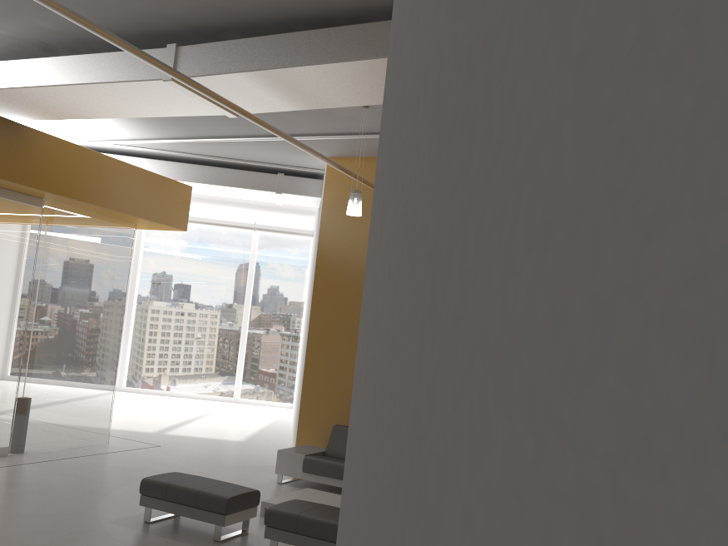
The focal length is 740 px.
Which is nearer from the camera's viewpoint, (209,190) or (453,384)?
(453,384)

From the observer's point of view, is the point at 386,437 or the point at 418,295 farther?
the point at 386,437

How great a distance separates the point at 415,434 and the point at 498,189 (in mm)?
522

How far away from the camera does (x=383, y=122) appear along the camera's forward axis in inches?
97.2

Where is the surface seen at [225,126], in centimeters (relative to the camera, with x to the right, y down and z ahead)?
(-181, -192, 964)

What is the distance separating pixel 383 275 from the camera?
1967 millimetres

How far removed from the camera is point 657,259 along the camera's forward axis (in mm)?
473

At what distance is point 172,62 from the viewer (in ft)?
21.1

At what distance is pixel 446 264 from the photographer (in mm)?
1148

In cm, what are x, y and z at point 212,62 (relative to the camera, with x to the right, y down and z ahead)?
(-129, -179, 627)

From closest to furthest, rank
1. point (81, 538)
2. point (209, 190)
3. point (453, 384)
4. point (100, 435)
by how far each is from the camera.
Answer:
point (453, 384) < point (81, 538) < point (100, 435) < point (209, 190)

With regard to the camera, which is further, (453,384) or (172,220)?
(172,220)

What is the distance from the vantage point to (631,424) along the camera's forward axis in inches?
18.9

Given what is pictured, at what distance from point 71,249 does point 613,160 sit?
33.6 ft

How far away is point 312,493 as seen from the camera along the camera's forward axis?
8.24m

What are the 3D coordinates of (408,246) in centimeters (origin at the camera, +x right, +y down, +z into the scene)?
(10, -6, 157)

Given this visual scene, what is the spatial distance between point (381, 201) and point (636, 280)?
5.82 ft

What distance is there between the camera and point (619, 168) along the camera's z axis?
0.55 m

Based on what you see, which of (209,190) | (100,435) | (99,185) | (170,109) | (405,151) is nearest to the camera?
(405,151)

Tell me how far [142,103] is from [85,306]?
3969 millimetres

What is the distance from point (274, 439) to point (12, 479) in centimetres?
559

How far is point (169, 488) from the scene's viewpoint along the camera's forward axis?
22.2 feet

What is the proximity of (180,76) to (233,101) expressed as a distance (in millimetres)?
1318
